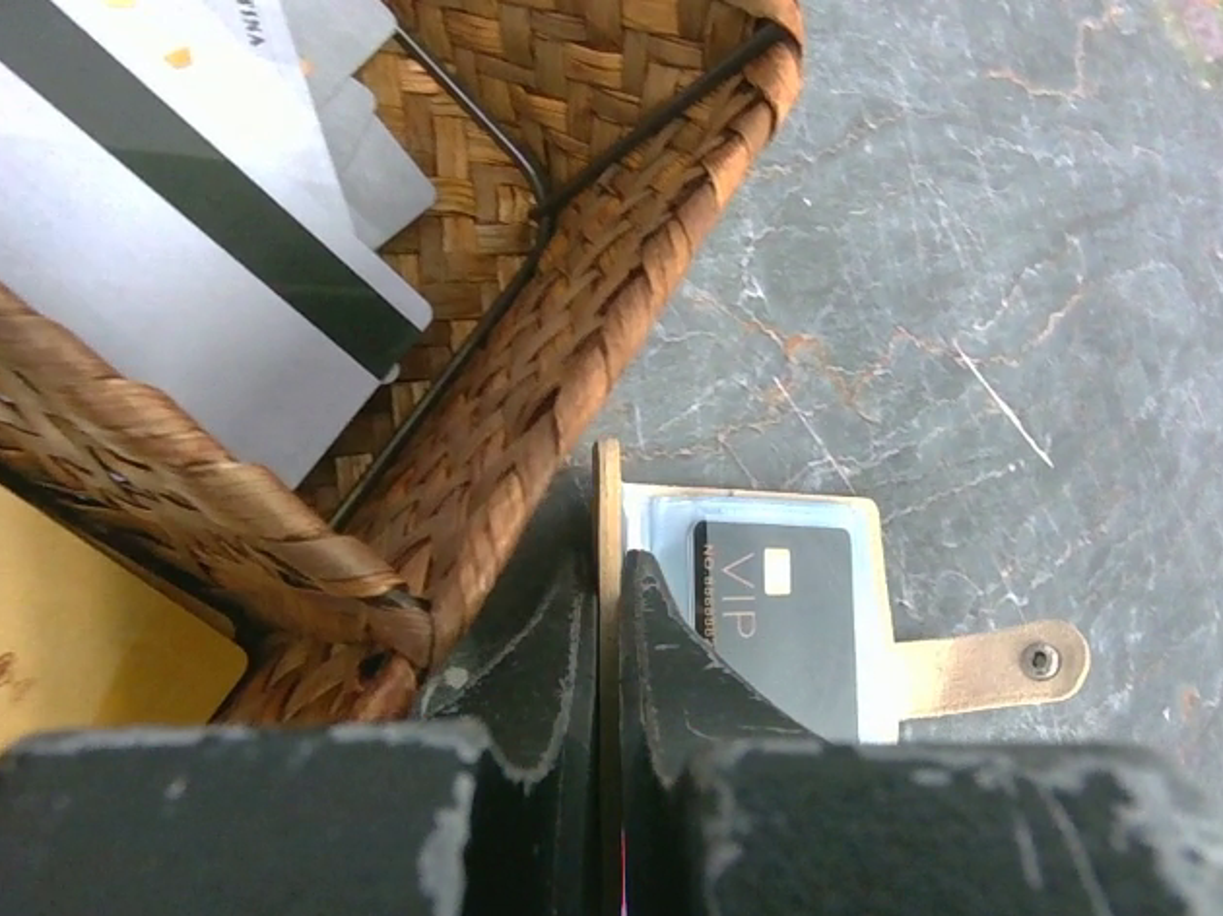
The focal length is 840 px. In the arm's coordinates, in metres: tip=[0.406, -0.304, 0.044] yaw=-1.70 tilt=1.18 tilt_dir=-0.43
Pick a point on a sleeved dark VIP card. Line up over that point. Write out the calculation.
Sleeved dark VIP card: pixel (771, 567)
Going straight down, the gripper lands at: (526, 582)
Error right in the image ≈ 0.067 m
Error up in the image ≈ 0.006 m
Image right, in the arm's axes = (cos(yaw), sin(yaw)) = (cos(-1.70), sin(-1.70)) = (-0.129, -0.992)
Image up, in the arm's axes = (-sin(yaw), cos(yaw)) = (0.992, -0.129)
Move = error right · image right + error up · image up = 0.067 · (-0.129, -0.992) + 0.006 · (0.992, -0.129) = (-0.003, -0.067) m
Target = tip + move = (0.406, -0.304) + (-0.003, -0.067) = (0.403, -0.371) m
Distance to move = √((-0.003)² + (-0.067)²) = 0.067 m
Already lined up (within 0.02 m)? 0.067 ≥ 0.02, so no
